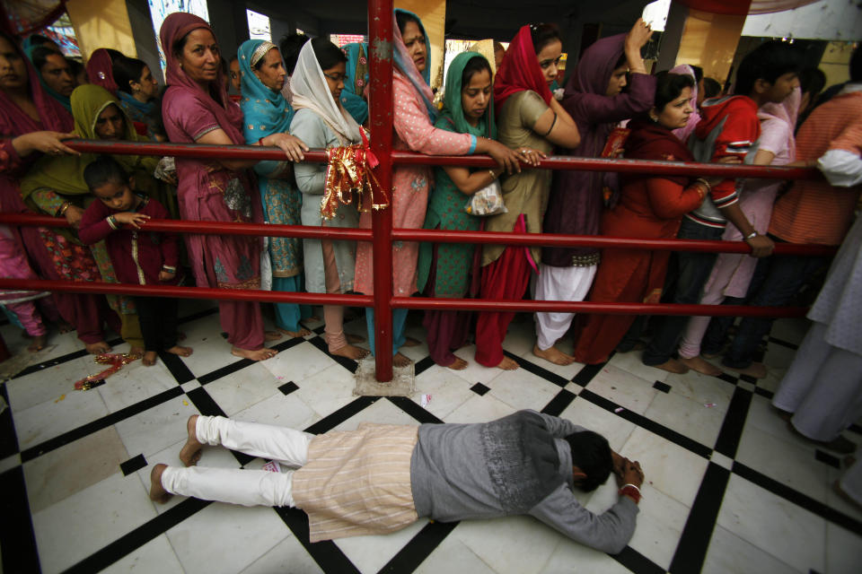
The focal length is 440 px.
[INFO] length (the man lying prostrate on floor): 1.70 m
[INFO] distance from camera to the man lying prostrate on floor: 1.50 m
